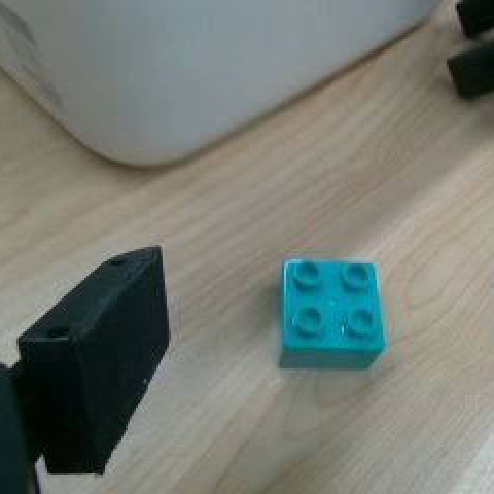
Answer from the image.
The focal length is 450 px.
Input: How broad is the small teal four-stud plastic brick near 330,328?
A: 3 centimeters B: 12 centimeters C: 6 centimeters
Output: A: 3 centimeters
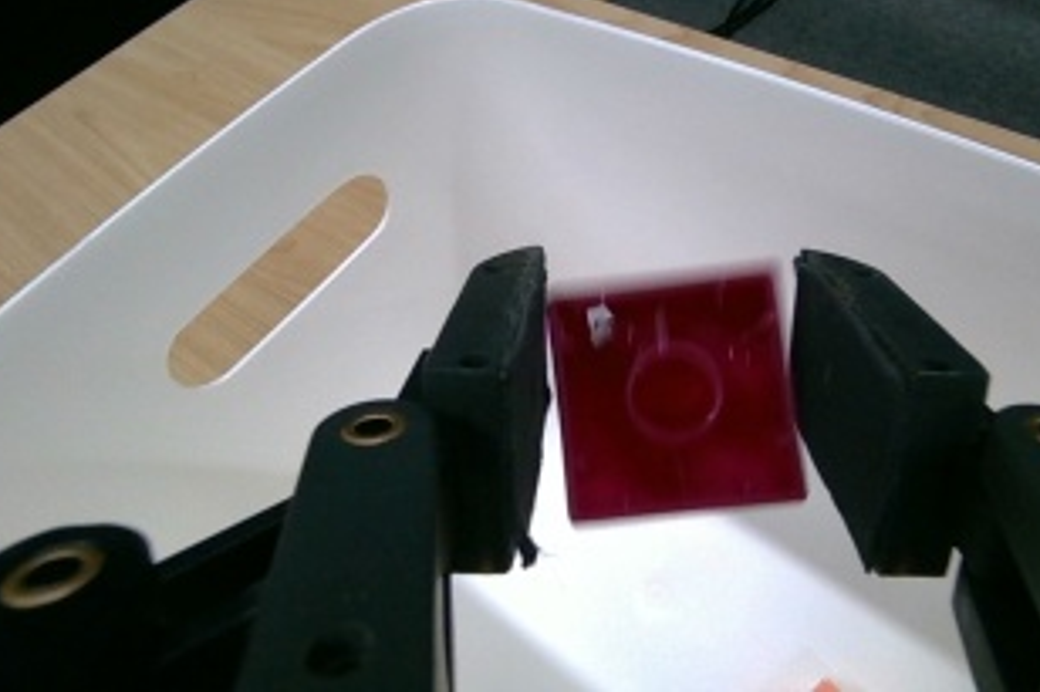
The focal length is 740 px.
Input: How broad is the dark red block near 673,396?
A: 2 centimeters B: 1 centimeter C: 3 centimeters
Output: C: 3 centimeters
